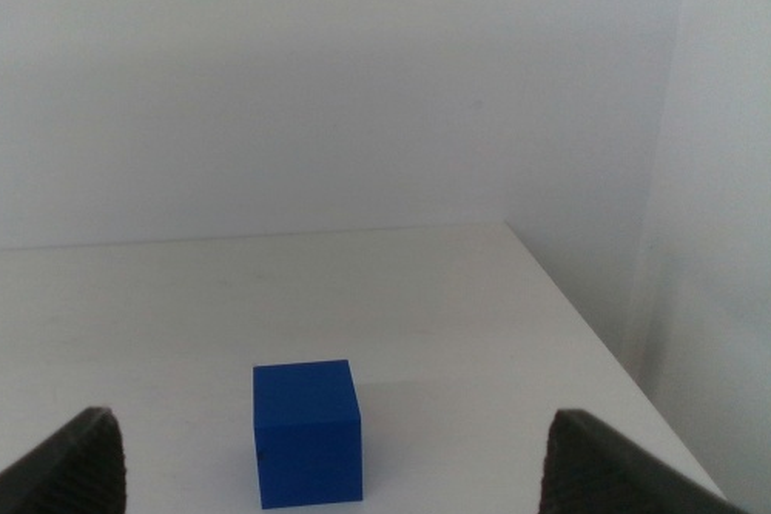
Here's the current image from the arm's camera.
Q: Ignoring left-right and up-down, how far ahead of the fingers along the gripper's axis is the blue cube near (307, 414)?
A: approx. 177mm
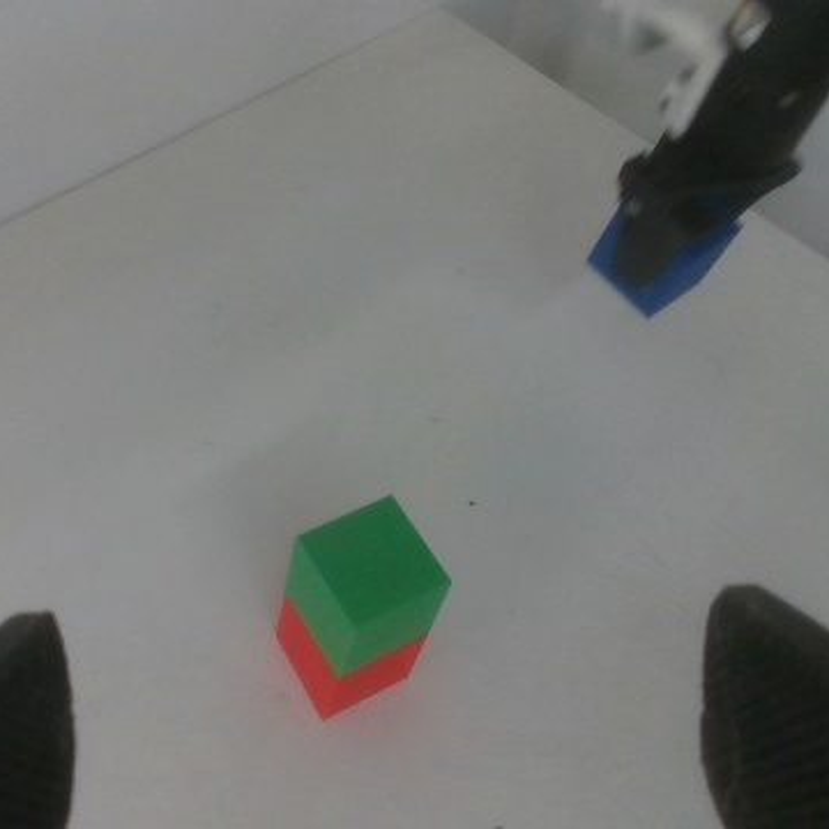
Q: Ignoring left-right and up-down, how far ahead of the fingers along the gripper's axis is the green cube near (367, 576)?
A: approx. 265mm
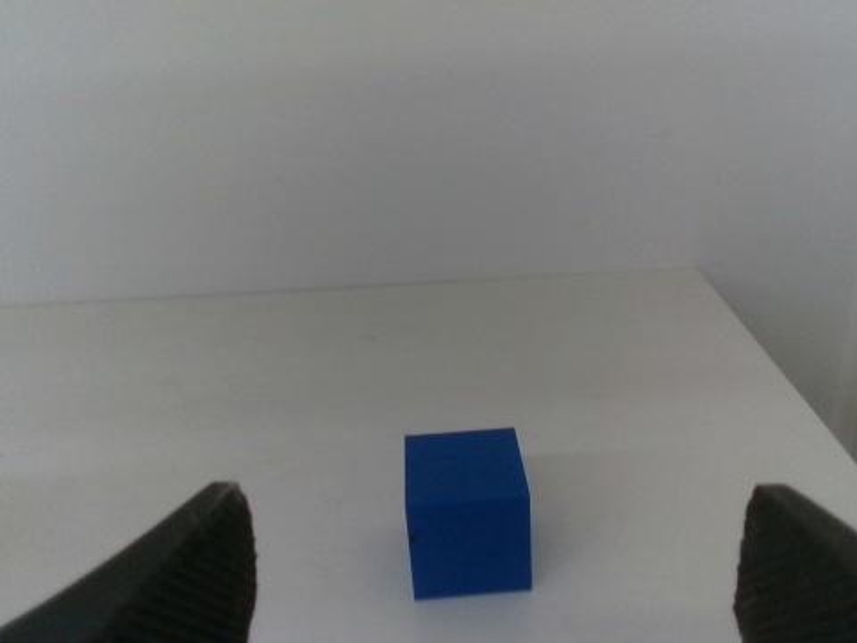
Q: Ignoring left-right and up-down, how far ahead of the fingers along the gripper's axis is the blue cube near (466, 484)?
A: approx. 180mm
